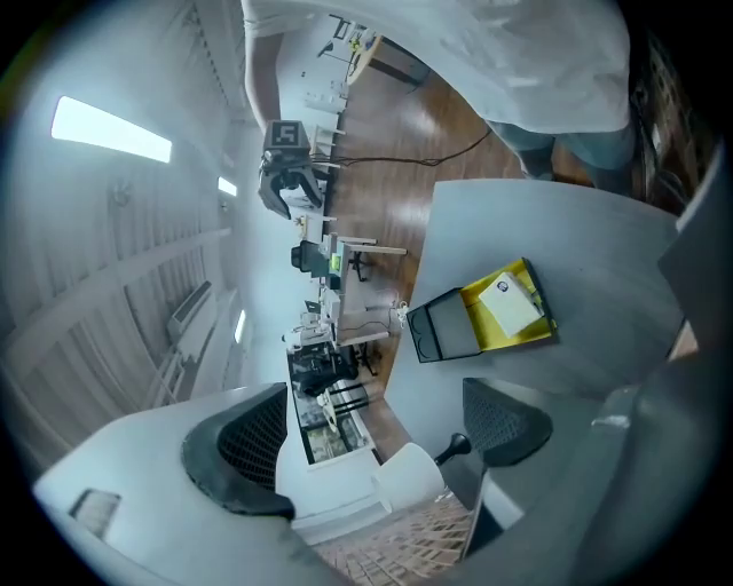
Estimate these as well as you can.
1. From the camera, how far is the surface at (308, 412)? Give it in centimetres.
324.1
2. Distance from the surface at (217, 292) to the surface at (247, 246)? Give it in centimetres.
124.4
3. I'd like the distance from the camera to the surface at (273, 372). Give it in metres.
3.697
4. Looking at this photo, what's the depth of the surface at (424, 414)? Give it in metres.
0.710
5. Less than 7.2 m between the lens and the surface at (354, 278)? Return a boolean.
true
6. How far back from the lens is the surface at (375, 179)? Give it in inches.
89.4
